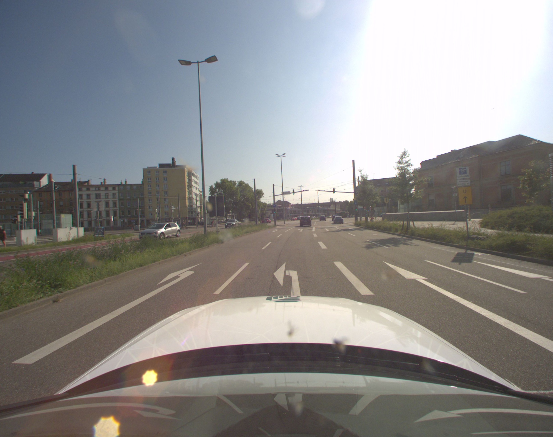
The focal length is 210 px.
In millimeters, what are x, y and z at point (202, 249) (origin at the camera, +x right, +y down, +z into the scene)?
(-3888, 1613, 10341)

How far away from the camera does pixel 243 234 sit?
1756cm

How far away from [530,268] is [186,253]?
11.4 metres

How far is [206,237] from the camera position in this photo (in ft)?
38.6

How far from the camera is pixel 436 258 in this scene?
7.36 metres

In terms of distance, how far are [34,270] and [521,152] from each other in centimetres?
5466

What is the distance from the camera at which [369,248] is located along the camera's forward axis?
380 inches

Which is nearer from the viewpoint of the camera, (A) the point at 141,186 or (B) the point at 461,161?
(B) the point at 461,161

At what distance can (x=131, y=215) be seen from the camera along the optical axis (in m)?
79.3

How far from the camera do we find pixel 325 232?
20446 mm

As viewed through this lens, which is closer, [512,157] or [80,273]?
[80,273]

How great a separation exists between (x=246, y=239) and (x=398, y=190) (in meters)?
12.2

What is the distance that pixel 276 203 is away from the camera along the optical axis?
35.9 metres

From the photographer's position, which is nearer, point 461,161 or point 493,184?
point 493,184

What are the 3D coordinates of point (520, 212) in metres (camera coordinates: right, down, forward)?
(15.43, -0.30, 13.30)

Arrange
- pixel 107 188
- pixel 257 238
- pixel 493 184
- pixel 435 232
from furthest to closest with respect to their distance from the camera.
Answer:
pixel 107 188 → pixel 493 184 → pixel 257 238 → pixel 435 232

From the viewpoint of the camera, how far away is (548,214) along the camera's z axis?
37.8 feet

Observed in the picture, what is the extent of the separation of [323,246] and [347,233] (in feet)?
25.9

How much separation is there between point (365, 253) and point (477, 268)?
11.1 ft

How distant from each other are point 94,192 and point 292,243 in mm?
96621

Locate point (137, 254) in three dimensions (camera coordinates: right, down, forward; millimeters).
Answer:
(-5264, 1356, 7628)

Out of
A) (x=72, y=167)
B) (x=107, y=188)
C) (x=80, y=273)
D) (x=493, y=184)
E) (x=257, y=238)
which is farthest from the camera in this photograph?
(x=107, y=188)

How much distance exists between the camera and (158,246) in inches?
386
